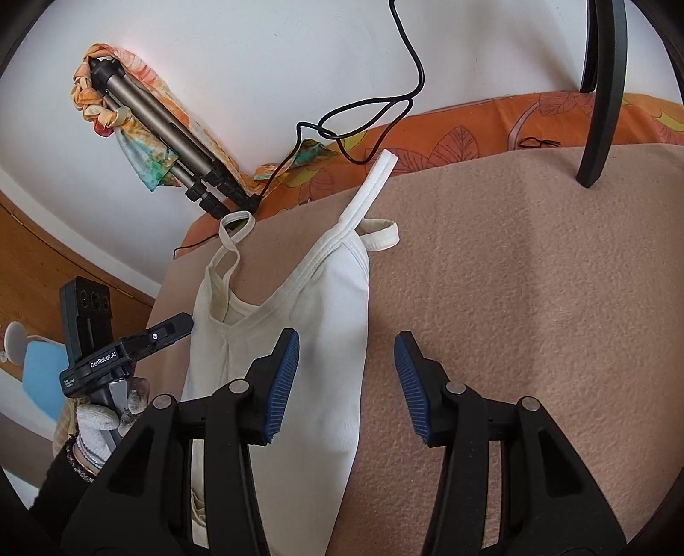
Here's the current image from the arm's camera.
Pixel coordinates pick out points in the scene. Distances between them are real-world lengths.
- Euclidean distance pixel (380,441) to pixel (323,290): 8.0 cm
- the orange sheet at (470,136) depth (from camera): 16.8 cm
